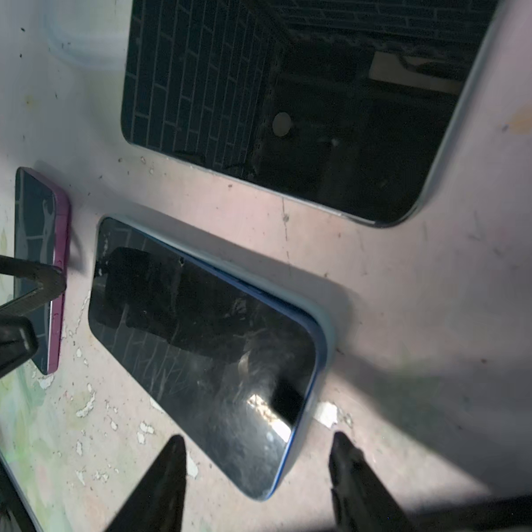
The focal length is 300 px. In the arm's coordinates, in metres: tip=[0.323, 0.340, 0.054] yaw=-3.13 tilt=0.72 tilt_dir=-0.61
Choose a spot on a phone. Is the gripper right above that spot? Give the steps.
Phone: at (43, 209)
Where the gripper would land: (280, 421)
Error right in the picture: about -0.190 m
Error up in the picture: about 0.087 m
Picture right, in the arm's axes = (cos(yaw), sin(yaw)) = (cos(-3.13), sin(-3.13)) = (-1.000, -0.012)
Picture up, in the arm's axes = (-sin(yaw), cos(yaw)) = (0.012, -1.000)
Move = error right * picture right + error up * picture up = -0.190 * (-1.000, -0.012) + 0.087 * (0.012, -1.000) = (0.191, -0.085) m
Target = tip + move = (0.323, 0.340) + (0.191, -0.085) = (0.514, 0.255) m
Distance to move = sqrt(0.191^2 + (-0.085)^2) = 0.209 m
Lined up (within 0.02 m)? 0.209 >= 0.02, so no
